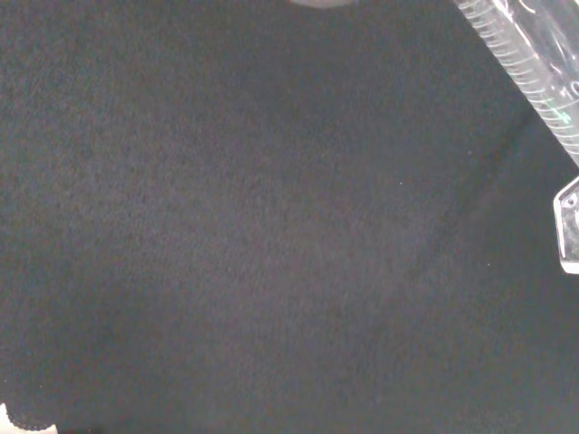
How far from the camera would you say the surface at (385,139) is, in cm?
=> 31.0 cm
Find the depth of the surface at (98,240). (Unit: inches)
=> 12.0 in
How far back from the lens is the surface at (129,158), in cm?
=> 29.0 cm
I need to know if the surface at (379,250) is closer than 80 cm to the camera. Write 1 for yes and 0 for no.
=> 1
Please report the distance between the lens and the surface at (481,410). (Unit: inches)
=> 15.6 in
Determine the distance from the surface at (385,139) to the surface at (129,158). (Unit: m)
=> 0.139 m
